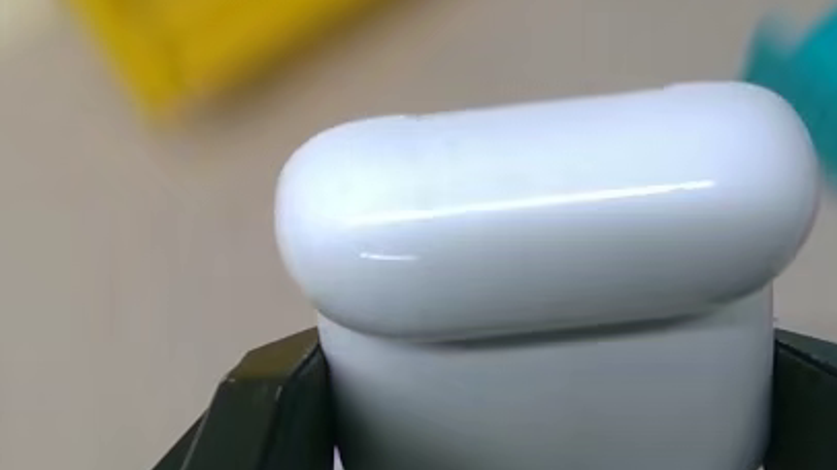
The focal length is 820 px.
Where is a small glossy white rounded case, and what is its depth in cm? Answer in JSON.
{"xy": [537, 279], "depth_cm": 7.5}
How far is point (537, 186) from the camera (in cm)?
7.5
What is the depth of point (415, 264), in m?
0.075
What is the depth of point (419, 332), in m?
0.079
